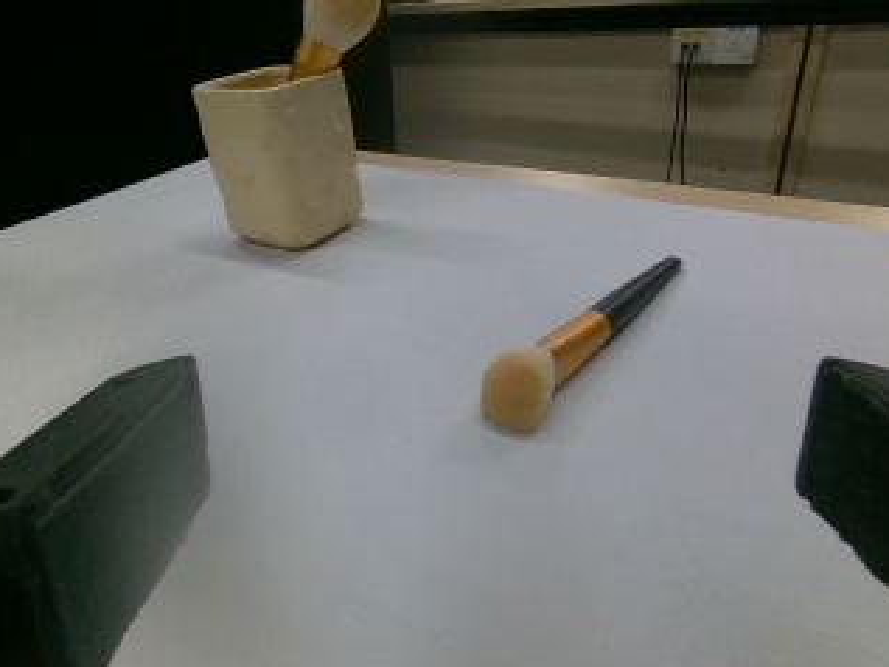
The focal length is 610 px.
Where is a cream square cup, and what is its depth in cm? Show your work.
Location: (279, 155)
Edges: (214, 175), (355, 140)
Size in pixels = √((355 - 214)² + (175 - 140)²) = 145 px
True size ≈ 9.9 cm
Distance from the camera = focal length × true size / size in pixels = 610 × 9.9 / 145 = 41.6 cm
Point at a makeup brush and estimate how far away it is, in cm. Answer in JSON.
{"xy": [329, 32], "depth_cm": 38.4}
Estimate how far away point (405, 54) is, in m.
1.676
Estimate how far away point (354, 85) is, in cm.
131.0
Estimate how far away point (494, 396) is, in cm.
24.6
